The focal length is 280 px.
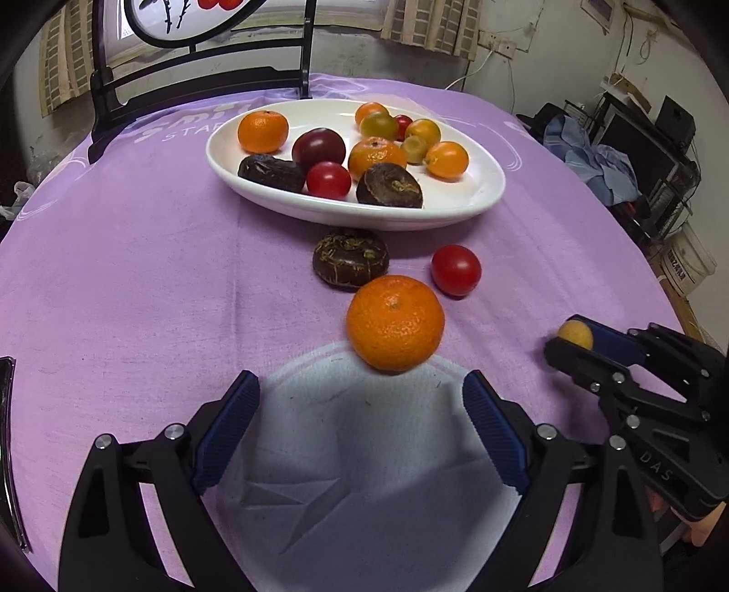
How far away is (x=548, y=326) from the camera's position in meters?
0.163

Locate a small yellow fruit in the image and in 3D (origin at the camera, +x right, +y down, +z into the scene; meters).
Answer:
(576, 333), at (0.121, 0.019, 0.122)

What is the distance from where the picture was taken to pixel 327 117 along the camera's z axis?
272 millimetres

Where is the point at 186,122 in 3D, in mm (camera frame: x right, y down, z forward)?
(-239, -245, 272)

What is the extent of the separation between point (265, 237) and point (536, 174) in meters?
0.341

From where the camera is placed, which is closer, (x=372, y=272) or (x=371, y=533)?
(x=371, y=533)

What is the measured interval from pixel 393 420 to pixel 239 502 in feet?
0.262

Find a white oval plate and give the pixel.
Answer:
(464, 200)

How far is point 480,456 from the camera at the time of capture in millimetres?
112

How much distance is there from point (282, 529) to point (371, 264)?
135 mm

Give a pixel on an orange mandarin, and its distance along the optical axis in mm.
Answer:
[395, 323], 115 mm

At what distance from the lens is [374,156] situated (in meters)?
0.178

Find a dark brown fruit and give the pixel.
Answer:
[351, 259]

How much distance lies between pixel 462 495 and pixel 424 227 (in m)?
0.144

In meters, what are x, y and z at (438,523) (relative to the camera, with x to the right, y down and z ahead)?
(0.035, 0.099, 0.092)

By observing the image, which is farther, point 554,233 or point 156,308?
point 554,233

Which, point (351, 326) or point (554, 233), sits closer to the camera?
point (351, 326)

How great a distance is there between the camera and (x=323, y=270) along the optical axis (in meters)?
0.145

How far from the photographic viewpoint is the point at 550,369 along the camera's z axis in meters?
0.143

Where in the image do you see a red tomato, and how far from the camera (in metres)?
(455, 270), 0.151 metres

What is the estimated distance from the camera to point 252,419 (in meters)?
0.111

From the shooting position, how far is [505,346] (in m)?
0.149
